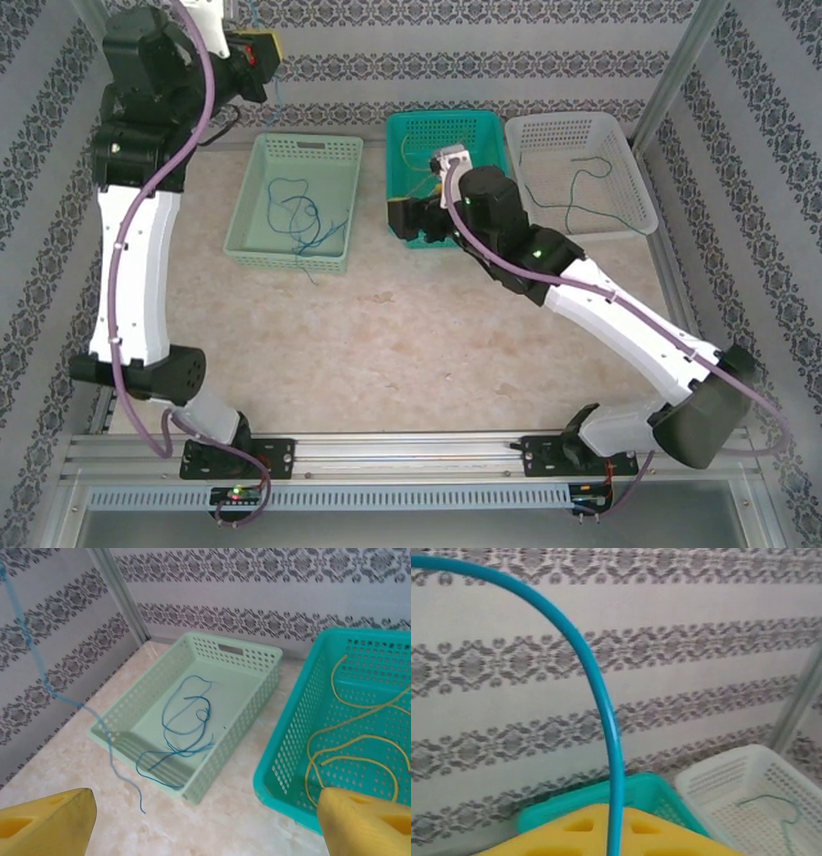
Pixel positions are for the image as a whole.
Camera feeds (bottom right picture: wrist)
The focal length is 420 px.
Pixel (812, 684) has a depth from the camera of 35 inches.
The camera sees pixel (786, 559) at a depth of 26 inches.
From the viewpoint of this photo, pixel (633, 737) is 29 inches away.
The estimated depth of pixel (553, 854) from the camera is 3 inches.
